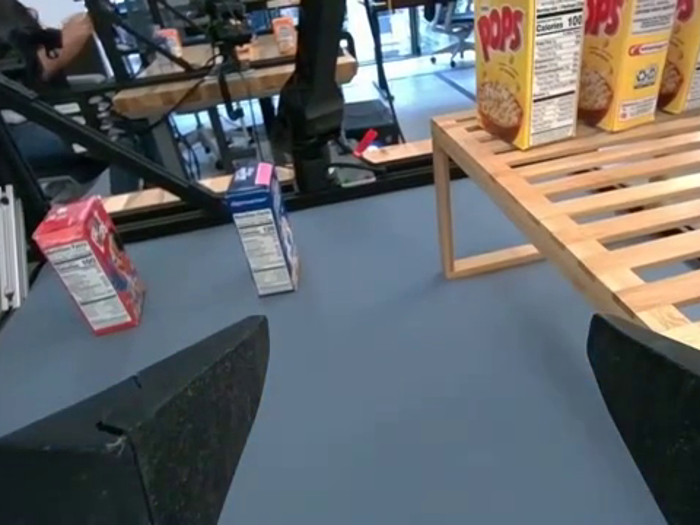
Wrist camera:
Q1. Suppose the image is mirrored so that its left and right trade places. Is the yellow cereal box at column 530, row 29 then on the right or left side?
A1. left

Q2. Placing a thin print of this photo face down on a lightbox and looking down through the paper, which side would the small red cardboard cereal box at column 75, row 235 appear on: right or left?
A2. right

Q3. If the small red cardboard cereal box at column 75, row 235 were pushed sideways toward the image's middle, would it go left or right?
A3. right

